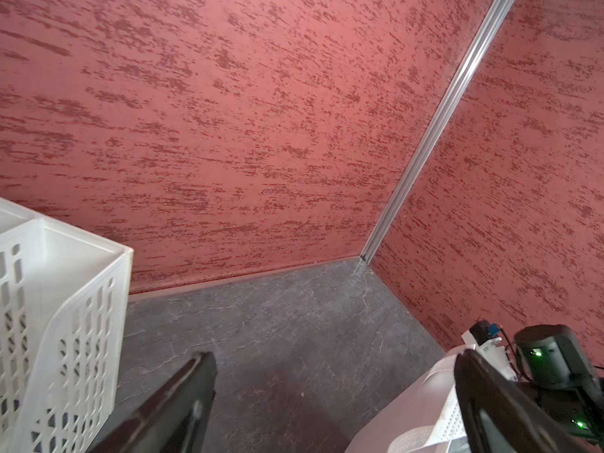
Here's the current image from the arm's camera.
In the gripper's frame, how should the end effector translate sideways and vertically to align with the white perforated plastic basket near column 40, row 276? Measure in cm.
28.4 cm left and 8.2 cm down.

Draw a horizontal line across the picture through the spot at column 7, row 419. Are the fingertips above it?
Yes.

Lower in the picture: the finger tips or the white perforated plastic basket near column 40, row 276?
The finger tips.

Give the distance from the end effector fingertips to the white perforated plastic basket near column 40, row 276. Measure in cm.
32.9 cm.

